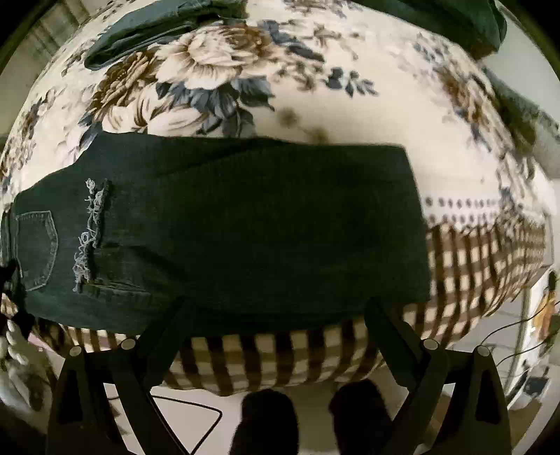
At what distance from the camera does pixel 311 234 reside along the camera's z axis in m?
0.173

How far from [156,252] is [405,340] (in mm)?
191

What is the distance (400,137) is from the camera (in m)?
0.216

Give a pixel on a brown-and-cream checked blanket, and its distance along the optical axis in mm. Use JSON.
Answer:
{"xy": [280, 364], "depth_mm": 187}

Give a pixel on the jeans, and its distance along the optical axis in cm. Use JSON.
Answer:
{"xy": [245, 227], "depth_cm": 17.1}

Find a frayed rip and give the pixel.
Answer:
[89, 231]

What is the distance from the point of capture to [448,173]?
0.213 metres

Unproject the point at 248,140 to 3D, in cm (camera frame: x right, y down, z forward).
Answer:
(-3.1, -9.6, 19.2)

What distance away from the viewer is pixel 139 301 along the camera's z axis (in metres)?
0.158

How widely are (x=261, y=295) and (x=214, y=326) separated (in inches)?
2.09

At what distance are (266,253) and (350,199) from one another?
86 millimetres

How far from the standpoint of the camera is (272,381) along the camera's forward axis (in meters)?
0.196

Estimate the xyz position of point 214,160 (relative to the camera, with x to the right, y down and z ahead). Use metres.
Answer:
(-0.059, -0.069, 0.175)

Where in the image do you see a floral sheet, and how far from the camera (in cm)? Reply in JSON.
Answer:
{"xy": [315, 91], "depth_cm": 21.9}

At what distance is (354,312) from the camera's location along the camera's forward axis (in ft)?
0.558

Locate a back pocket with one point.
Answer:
(36, 250)

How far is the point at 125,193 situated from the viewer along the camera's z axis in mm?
170

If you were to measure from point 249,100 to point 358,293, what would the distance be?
0.792 ft

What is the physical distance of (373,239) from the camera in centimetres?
17.4
